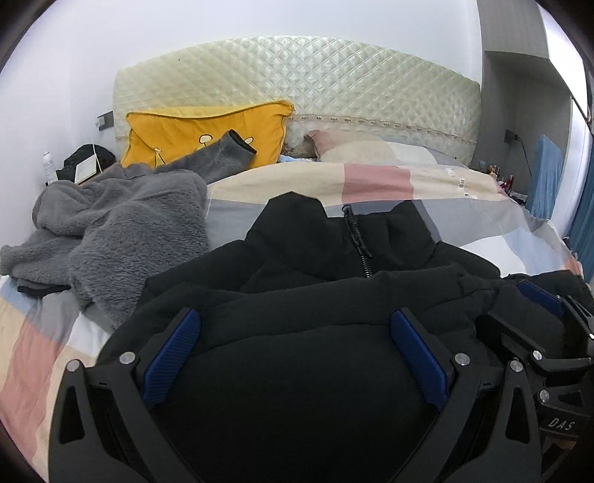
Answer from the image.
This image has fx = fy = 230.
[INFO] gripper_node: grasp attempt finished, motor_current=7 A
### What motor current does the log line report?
The log line reports a motor current of 7 A.

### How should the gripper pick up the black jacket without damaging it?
Grip the fabric gently, avoiding the zip.

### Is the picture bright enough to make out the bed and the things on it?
Yes, the room is well lit and the bed and the things on it are easy to make out.

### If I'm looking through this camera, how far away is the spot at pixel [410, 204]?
0.294 m

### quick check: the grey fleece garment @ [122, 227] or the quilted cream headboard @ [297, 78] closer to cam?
the grey fleece garment

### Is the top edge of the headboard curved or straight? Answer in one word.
Curved

